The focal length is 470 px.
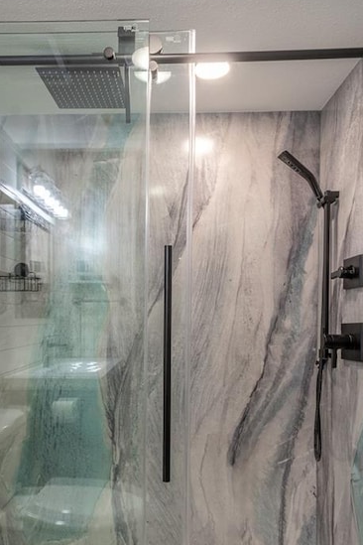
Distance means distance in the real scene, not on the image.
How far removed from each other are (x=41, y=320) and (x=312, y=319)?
4.84ft

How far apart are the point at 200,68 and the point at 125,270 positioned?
1038 mm

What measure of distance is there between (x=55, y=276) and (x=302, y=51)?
3.60ft

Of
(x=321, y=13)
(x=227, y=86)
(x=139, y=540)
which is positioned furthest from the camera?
(x=227, y=86)

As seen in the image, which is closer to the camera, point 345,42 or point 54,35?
point 54,35

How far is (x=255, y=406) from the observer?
2.44 m

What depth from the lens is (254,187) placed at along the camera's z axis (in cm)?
256

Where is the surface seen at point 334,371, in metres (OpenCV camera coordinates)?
(0.73, 0.48, 2.24)

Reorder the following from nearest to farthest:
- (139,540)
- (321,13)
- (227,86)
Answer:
(139,540), (321,13), (227,86)

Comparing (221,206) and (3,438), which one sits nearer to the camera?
(3,438)

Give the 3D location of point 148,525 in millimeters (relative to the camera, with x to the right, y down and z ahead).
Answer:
(-148, 1134, 1984)

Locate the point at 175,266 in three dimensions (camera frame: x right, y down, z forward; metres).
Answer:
(-0.02, -0.01, 1.73)

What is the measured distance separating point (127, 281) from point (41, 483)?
755 mm

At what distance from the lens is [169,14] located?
5.95 ft

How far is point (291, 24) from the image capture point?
1.87 m

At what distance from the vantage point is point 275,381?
2450 mm

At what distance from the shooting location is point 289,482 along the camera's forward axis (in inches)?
94.4

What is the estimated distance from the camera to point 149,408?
1624 millimetres

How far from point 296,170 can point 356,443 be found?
50.5 inches

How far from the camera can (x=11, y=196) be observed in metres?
1.67

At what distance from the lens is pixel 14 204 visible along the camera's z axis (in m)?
1.66

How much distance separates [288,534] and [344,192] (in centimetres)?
175

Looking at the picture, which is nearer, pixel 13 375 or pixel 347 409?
pixel 13 375
